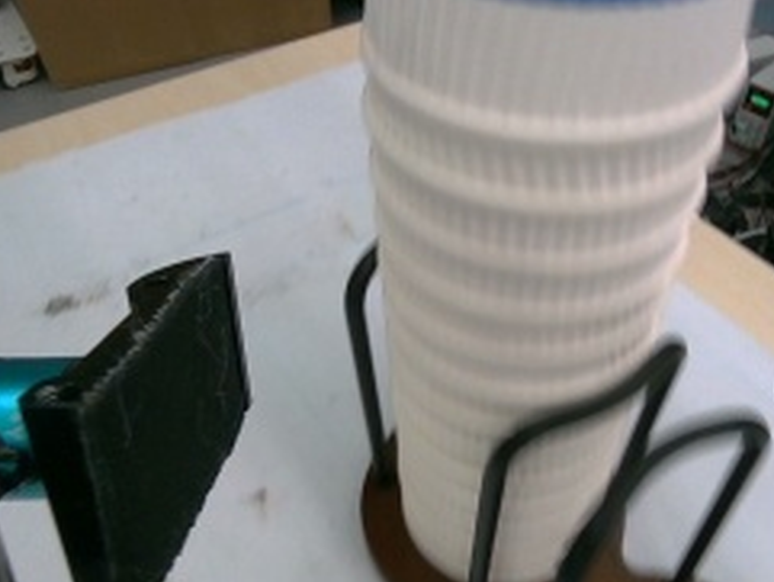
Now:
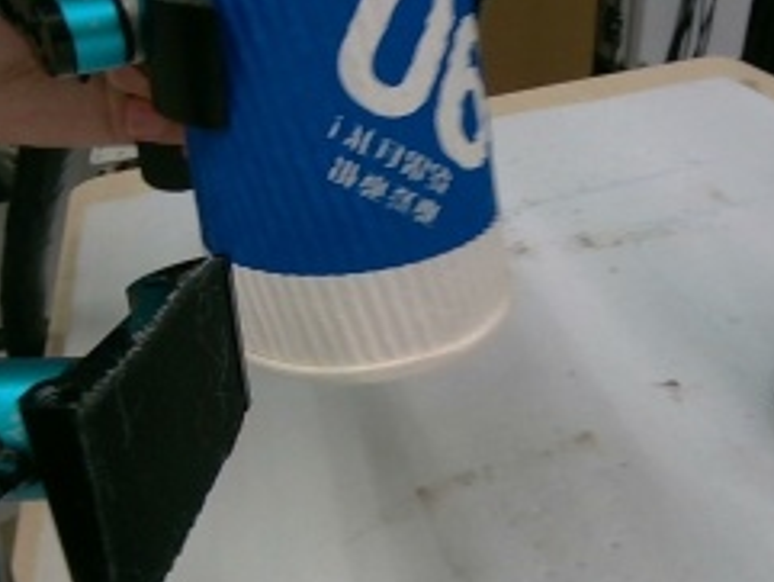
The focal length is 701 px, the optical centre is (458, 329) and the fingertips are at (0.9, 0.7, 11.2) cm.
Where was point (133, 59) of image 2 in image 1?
out of view
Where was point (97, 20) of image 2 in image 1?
out of view
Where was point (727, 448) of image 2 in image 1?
[305, 571]
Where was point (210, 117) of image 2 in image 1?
out of view
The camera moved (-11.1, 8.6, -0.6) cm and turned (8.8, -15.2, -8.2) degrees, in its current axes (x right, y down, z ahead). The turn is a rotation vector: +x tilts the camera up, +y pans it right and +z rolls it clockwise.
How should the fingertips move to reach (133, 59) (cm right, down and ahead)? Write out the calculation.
In image 1: out of view, so can't triangulate
Depth ≈ 13.2 cm
Right of the camera = (x − centre x) × depth / focal length = (133 − 458) × 13.2 / 701 = -6.1 cm
Down from the camera = (y − centre y) × depth / focal length = (59 − 329) × 13.2 / 701 = -5.1 cm
Offset = (right, down, depth) − fingertips = (-6.1, -5.1, 13.2) − (0.9, 0.7, 11.2) = (-7.0, -5.8, 2.0) cm
Between the fingers? no
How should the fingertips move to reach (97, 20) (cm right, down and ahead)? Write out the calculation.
In image 1: out of view, so can't triangulate
Depth ≈ 12.5 cm
Right of the camera = (x − centre x) × depth / focal length = (97 − 458) × 12.5 / 701 = -6.4 cm
Down from the camera = (y − centre y) × depth / focal length = (20 − 329) × 12.5 / 701 = -5.5 cm
Offset = (right, down, depth) − fingertips = (-6.4, -5.5, 12.5) − (0.9, 0.7, 11.2) = (-7.3, -6.2, 1.3) cm
Between the fingers? no
